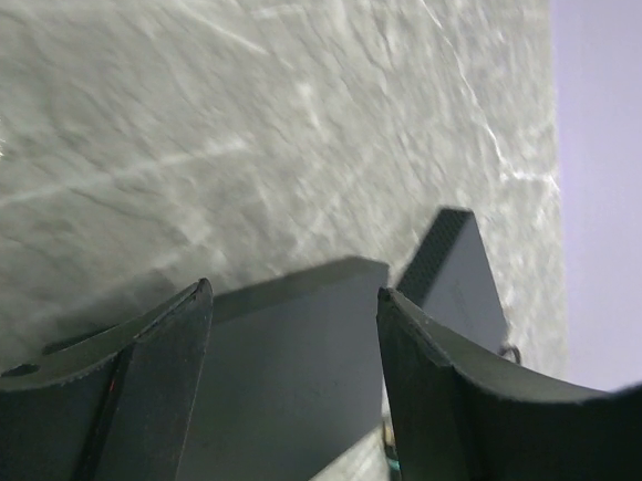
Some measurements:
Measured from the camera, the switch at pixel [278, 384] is 18.1 centimetres away.
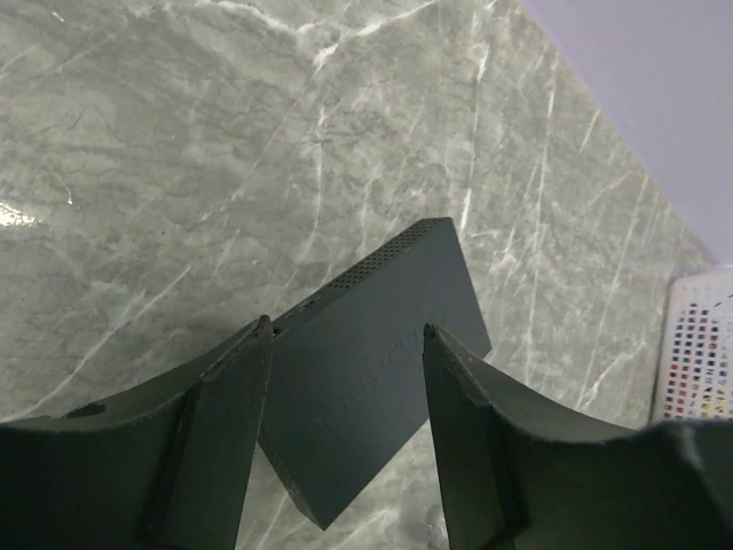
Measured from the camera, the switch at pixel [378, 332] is 23.8 centimetres away.
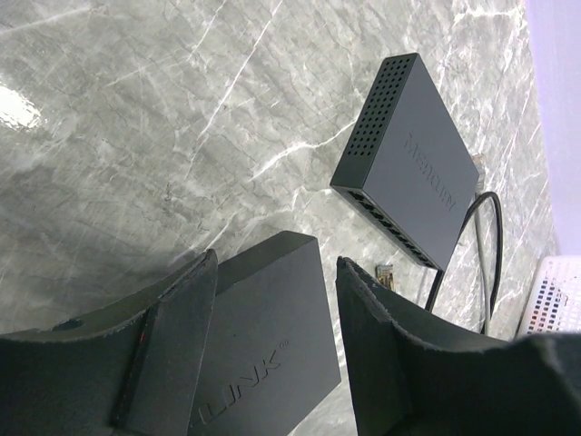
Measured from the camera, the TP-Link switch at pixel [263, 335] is 16.9 centimetres away.
